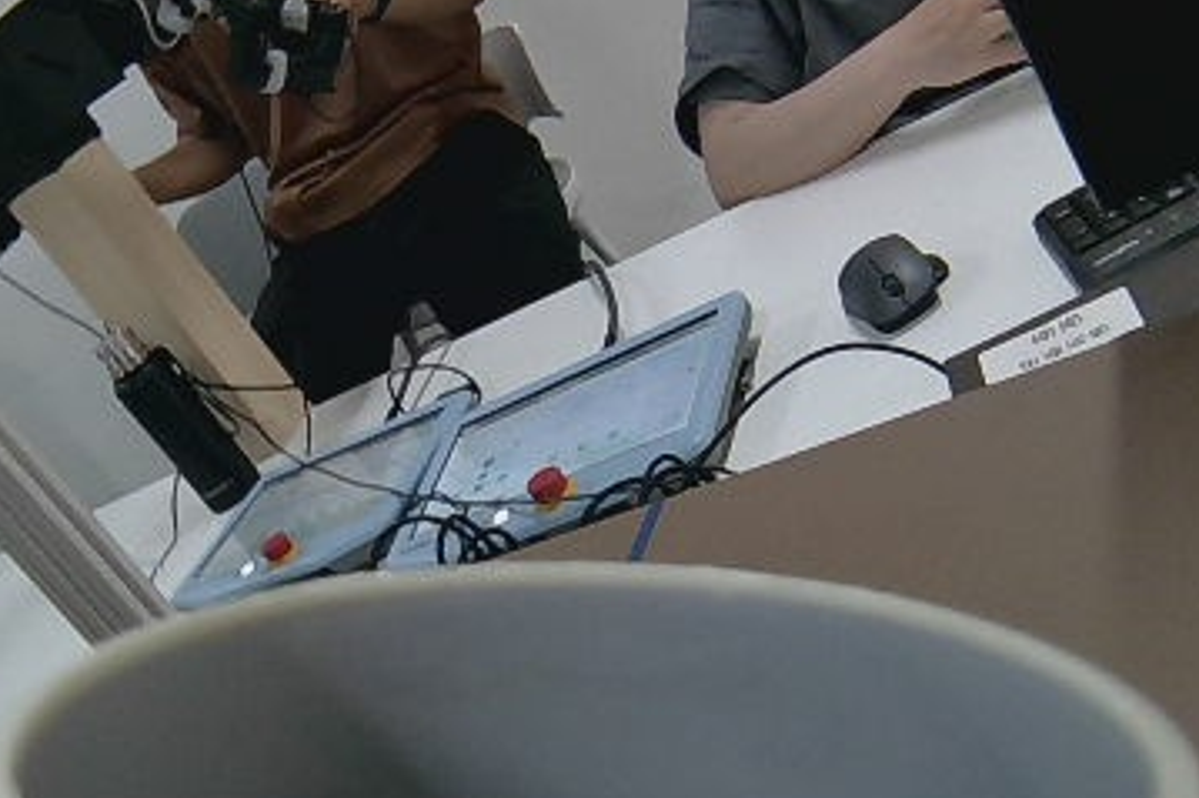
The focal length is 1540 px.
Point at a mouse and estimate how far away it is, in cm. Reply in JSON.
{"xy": [890, 278], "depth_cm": 108.8}
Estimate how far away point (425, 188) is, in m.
1.979
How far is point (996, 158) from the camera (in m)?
1.210
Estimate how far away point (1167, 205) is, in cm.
94.8
